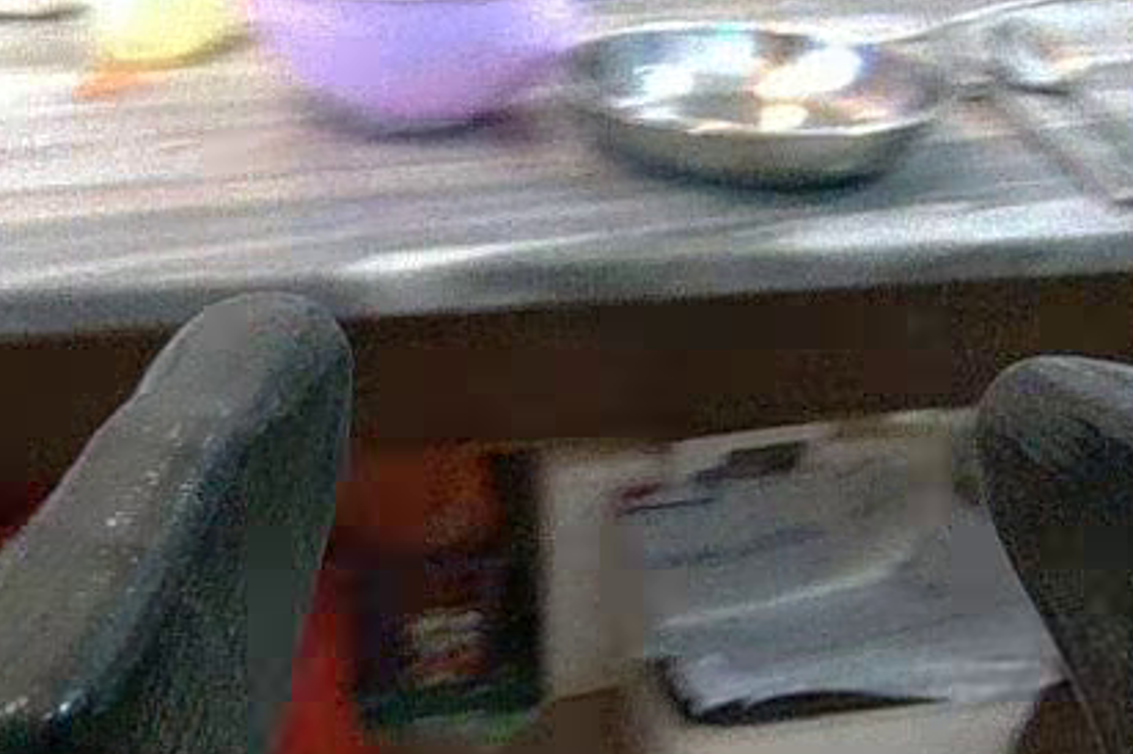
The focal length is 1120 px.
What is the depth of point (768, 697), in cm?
82.0
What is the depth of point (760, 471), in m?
0.993
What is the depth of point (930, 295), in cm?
40.2
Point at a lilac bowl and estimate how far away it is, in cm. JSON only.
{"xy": [413, 28], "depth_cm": 40.9}
